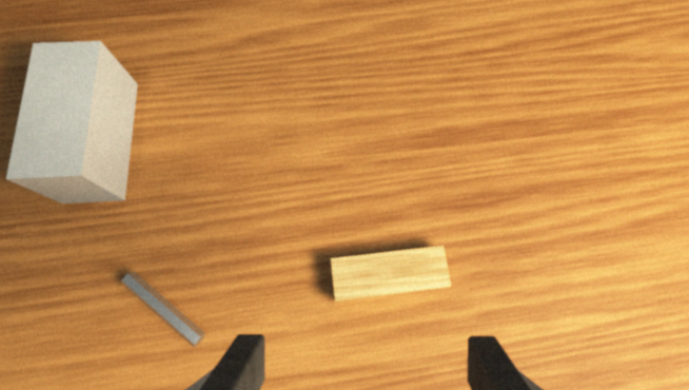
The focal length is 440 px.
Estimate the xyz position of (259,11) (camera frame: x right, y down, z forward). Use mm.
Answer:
(-59, -129, 308)

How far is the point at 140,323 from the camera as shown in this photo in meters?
0.250

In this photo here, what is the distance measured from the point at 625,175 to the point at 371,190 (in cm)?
16.2

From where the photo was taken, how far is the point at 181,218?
26.6cm

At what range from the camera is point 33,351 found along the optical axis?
247mm

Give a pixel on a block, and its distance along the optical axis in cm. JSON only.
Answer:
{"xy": [389, 273], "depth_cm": 24.4}

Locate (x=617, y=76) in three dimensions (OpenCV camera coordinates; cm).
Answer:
(18.8, -8.1, 29.3)

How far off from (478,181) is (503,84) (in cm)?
7.2

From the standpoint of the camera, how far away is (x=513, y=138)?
281 mm

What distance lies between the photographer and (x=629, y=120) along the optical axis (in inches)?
11.18

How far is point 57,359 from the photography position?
245 millimetres

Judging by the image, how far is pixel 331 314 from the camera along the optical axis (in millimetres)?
251

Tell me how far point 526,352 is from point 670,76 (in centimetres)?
21.5

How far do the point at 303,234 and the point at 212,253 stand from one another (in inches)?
2.10

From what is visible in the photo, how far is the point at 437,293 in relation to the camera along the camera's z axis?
254mm
